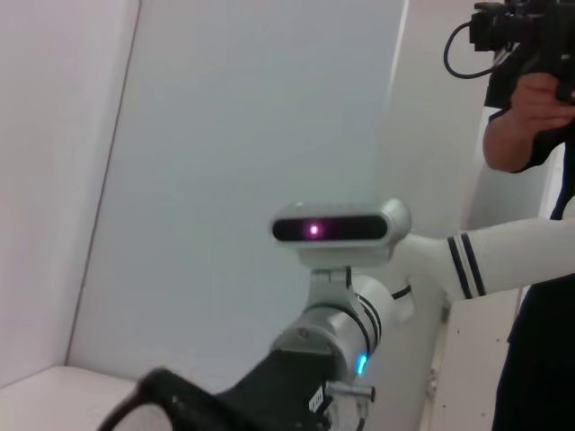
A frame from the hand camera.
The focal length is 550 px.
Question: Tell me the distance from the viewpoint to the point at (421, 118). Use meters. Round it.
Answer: 1.73

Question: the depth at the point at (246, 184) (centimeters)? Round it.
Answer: 81

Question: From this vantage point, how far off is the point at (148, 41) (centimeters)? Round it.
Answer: 85

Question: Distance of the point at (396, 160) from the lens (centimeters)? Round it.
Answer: 168

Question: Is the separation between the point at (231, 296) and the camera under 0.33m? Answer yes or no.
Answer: No.

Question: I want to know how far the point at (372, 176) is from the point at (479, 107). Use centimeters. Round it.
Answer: 122

